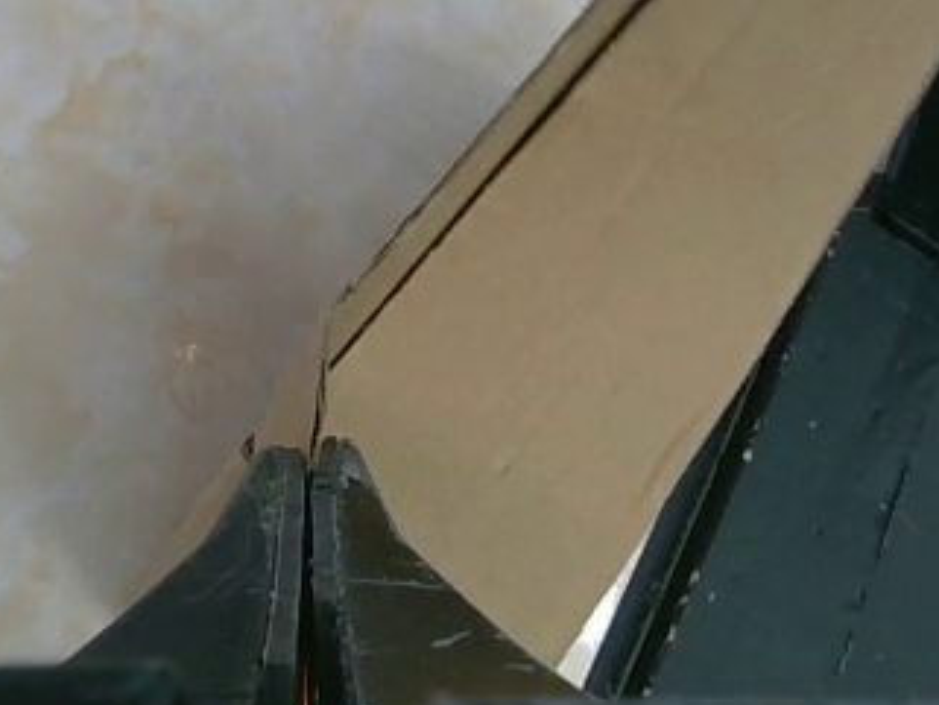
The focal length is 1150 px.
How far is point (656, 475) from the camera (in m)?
0.200
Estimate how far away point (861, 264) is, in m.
0.471
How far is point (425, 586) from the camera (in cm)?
9.7
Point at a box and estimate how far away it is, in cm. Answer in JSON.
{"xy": [533, 355], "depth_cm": 19.9}
